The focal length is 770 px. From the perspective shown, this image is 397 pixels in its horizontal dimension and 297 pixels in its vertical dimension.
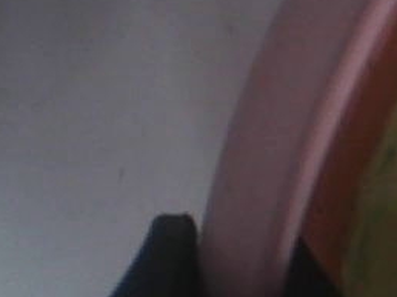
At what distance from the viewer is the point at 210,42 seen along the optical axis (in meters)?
0.216

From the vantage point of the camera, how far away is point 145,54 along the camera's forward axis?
0.206m

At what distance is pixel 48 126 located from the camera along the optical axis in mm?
198

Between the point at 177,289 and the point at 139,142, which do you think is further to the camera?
the point at 139,142

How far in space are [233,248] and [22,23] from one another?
11.3 cm

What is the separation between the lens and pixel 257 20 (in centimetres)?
22.2

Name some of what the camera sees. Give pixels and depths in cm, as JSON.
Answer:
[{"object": "round pink plate", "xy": [340, 54], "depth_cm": 8.1}]

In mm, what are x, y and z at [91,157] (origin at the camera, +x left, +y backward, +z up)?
(29, -207, -2)

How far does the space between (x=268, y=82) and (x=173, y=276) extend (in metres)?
0.027

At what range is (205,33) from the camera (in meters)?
0.214

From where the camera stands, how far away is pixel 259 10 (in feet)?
0.725

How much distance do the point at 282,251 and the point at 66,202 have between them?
4.99 inches

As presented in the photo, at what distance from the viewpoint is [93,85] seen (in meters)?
0.201

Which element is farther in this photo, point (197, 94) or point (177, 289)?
point (197, 94)

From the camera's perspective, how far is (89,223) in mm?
213

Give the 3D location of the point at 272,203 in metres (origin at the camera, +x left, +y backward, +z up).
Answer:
(-0.008, -0.087, -0.006)
